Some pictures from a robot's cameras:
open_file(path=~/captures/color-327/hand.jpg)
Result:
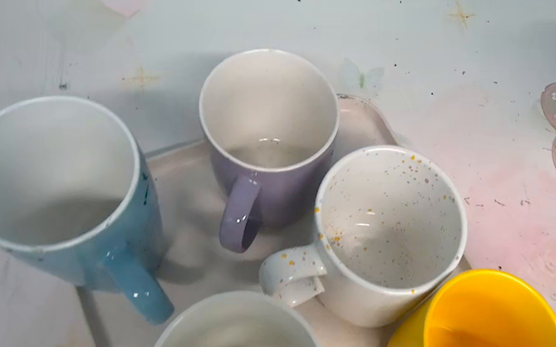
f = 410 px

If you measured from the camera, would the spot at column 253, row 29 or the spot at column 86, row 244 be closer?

The spot at column 86, row 244.

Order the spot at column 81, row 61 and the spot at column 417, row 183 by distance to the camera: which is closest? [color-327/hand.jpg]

The spot at column 417, row 183.

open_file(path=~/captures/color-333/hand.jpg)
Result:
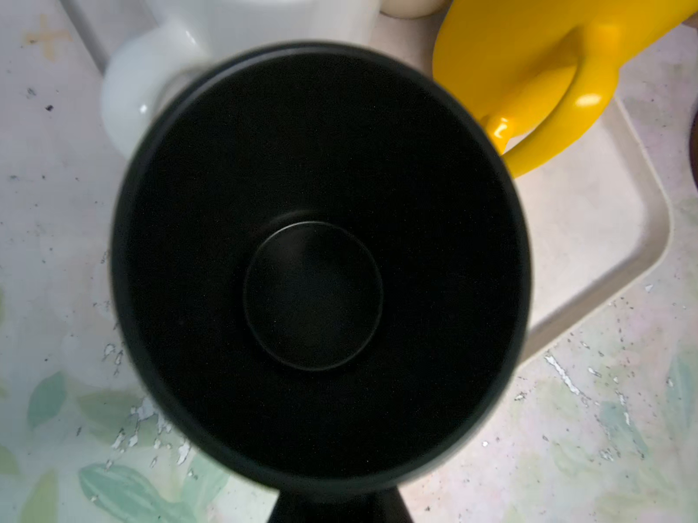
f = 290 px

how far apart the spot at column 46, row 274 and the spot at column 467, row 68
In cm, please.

23.4 centimetres.

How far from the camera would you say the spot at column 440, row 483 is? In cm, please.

16.9 centimetres.

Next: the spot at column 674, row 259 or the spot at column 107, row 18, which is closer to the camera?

The spot at column 107, row 18.

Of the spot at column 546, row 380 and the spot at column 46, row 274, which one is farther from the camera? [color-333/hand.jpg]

The spot at column 546, row 380.

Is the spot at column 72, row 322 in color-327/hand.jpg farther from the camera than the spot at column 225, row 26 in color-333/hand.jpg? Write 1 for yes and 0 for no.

1

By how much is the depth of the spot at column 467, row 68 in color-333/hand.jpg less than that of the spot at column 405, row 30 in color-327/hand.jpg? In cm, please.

29.0 centimetres.

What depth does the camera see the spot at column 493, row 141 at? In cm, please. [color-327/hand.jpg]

37.9 centimetres.

